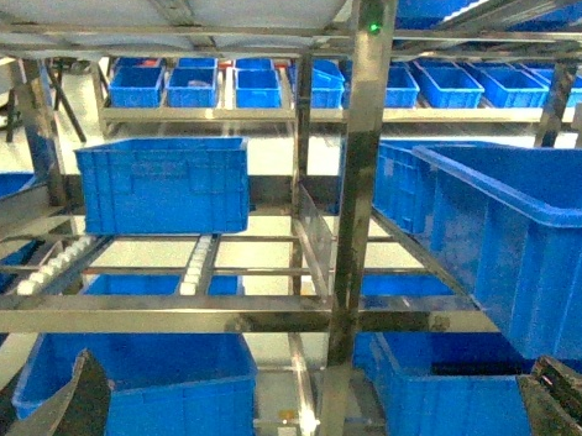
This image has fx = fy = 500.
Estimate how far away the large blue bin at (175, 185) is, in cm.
94.2
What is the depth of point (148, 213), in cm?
96.1
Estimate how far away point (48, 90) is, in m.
1.18
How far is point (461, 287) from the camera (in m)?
0.72
